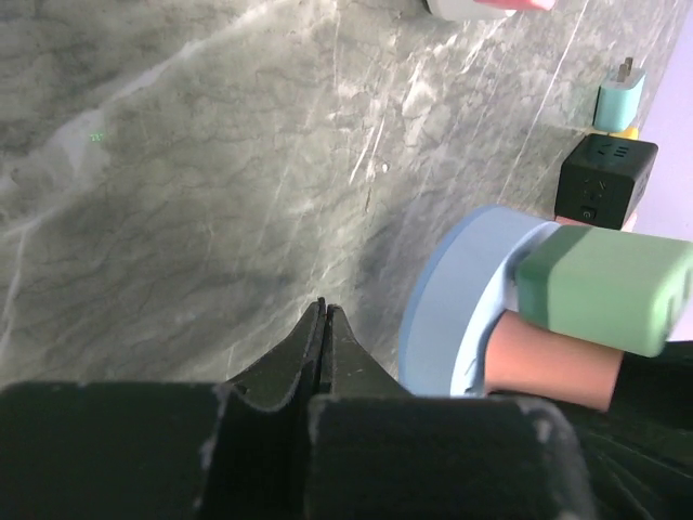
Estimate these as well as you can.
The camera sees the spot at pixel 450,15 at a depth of 16.5 cm.
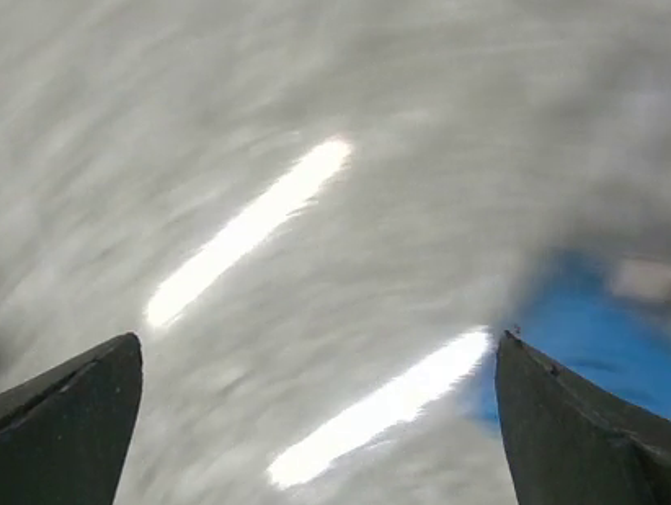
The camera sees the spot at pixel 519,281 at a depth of 26.6 cm.
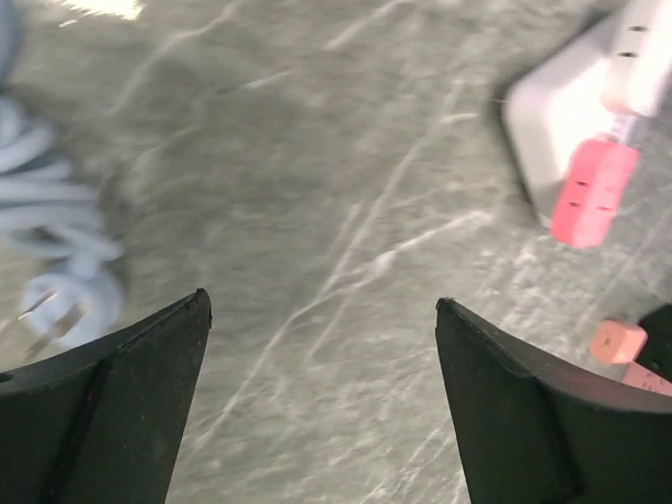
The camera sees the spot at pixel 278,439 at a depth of 29.8 cm.
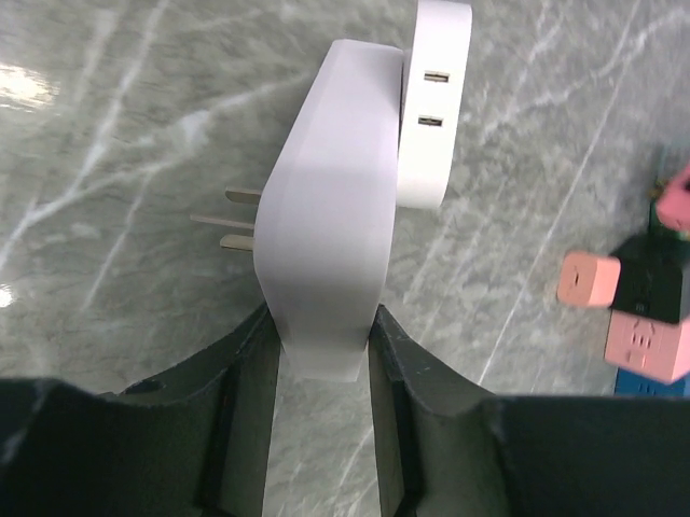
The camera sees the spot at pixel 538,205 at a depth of 31.0 cm.
